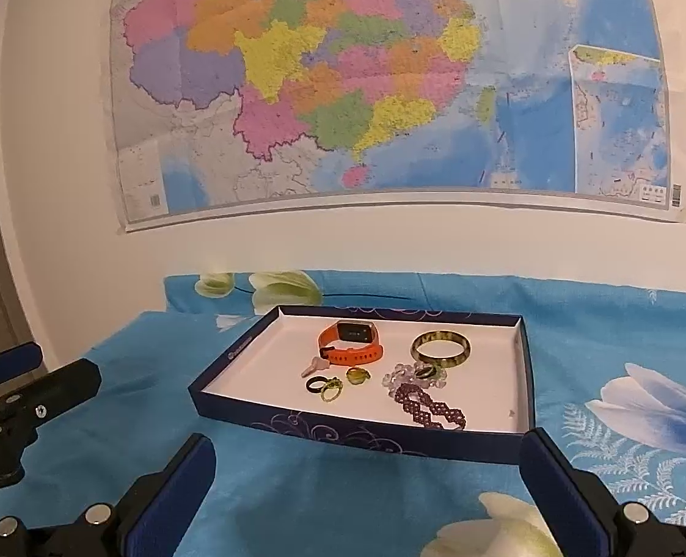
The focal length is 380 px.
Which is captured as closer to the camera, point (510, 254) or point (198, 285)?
point (510, 254)

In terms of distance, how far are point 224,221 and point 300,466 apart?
432 millimetres

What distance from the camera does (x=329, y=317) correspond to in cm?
45.3

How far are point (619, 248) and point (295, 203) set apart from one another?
1.447ft

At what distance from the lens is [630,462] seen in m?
0.192

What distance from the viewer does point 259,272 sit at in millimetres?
582

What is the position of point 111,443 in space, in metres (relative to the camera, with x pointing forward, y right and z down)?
(0.288, -0.230, 0.150)

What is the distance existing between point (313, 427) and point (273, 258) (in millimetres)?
341

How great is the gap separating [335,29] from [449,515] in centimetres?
53.1

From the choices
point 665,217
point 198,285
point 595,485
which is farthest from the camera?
point 198,285

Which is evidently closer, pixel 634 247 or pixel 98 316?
pixel 634 247

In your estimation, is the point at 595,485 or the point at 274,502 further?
the point at 274,502

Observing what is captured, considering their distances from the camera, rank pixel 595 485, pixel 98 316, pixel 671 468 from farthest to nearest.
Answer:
pixel 98 316 > pixel 671 468 > pixel 595 485

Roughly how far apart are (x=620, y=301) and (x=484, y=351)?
0.206m

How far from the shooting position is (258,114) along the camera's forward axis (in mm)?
498

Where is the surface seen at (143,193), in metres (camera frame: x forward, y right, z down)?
(0.630, -0.377, -0.171)

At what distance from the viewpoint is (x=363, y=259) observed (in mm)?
516

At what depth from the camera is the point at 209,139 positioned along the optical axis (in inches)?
21.28

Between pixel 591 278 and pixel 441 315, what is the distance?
21.1 cm

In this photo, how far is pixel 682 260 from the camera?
0.339m

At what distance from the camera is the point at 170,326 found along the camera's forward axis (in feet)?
1.738

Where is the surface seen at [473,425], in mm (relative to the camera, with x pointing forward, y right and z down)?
(269, 104, 116)

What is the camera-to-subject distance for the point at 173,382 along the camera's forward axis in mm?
382
